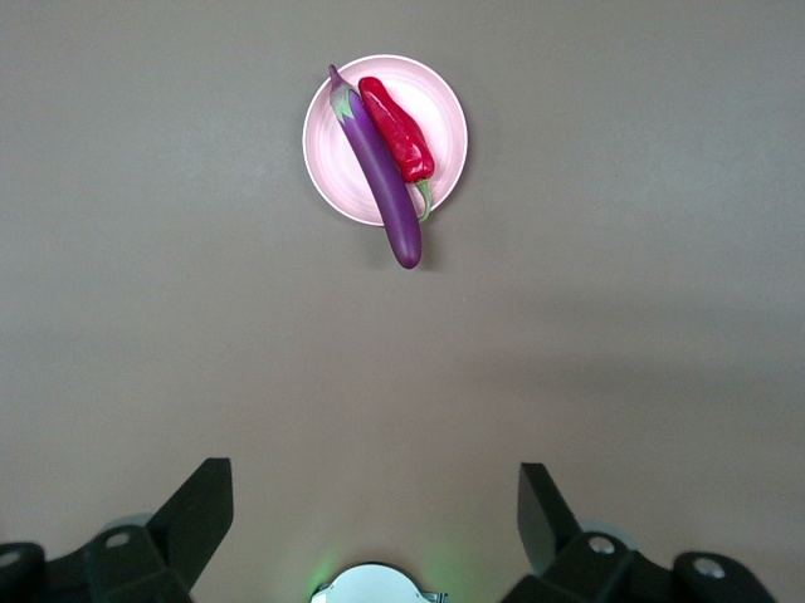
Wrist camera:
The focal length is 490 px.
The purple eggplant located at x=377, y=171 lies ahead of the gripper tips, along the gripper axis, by 409 mm.
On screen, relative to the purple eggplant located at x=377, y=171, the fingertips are lower.
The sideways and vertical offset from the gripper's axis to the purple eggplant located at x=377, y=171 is 23 mm left and 182 mm up.
